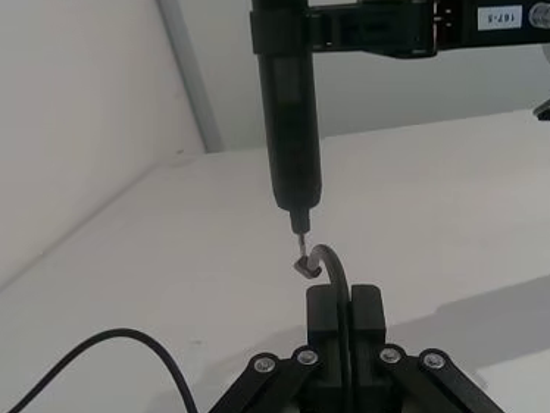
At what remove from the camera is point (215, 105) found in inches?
38.11

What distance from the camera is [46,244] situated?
2.186 feet

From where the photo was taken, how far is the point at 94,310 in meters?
0.545

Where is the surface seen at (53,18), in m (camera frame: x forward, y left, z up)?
(0.704, 0.256, 0.218)

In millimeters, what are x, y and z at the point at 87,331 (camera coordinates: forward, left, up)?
(510, 161, -109)

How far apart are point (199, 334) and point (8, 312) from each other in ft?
0.704

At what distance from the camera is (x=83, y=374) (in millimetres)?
445

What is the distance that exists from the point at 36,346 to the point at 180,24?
23.40 inches

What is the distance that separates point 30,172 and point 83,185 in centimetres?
9.6

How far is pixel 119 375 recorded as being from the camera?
43.9cm

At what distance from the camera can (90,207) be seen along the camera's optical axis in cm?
75.1

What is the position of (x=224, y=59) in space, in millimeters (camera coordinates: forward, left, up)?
(930, 78, 230)

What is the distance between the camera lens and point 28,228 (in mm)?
639

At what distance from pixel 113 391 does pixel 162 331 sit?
0.245ft

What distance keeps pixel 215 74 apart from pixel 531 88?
0.480 meters

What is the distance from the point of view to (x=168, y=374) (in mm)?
429

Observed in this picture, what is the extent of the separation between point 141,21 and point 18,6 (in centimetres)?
25.2

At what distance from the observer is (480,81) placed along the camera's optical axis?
80.3 centimetres
